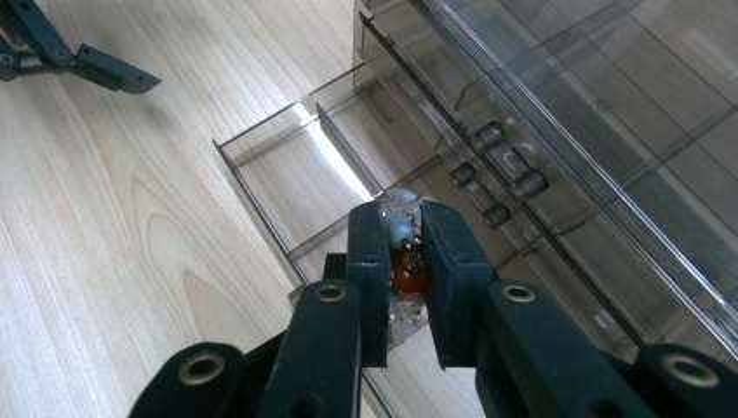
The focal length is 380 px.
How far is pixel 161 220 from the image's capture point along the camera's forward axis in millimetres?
228

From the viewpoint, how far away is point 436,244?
8.2 cm

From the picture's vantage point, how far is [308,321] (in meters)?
0.06

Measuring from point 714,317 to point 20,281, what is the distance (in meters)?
0.32

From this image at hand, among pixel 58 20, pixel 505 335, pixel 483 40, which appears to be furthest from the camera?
pixel 58 20

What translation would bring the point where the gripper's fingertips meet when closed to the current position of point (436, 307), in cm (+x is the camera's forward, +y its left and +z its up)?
(-3.1, -0.6, -1.5)

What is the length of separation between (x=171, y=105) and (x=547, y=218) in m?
0.24

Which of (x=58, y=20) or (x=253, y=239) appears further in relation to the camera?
(x=58, y=20)

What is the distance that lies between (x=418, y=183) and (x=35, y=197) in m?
0.24

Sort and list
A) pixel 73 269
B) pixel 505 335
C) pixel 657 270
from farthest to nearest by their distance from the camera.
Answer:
pixel 73 269, pixel 657 270, pixel 505 335

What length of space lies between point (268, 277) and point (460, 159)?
0.12 m

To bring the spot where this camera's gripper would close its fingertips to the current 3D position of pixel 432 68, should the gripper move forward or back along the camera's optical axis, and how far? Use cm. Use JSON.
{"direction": "forward", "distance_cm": 6.0}

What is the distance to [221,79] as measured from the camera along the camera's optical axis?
264 millimetres

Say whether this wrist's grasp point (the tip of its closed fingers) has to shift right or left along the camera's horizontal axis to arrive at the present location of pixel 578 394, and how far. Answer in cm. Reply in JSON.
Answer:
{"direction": "right", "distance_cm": 1.8}

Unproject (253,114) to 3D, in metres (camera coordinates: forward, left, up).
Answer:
(0.255, 0.078, 0.064)

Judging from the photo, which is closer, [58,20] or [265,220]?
[265,220]

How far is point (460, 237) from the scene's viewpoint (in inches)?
3.26

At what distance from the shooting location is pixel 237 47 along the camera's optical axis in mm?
273

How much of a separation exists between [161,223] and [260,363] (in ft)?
0.65

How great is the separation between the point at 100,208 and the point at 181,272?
6.9cm

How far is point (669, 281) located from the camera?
120mm

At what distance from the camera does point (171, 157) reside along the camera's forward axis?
24.2cm

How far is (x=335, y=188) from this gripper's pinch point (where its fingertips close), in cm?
13.1

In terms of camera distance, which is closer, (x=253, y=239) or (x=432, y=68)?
(x=432, y=68)

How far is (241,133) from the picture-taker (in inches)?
9.75

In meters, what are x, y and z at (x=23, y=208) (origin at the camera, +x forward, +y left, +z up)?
(0.229, 0.210, 0.000)

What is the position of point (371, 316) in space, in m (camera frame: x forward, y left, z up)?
(0.076, -0.001, -0.022)
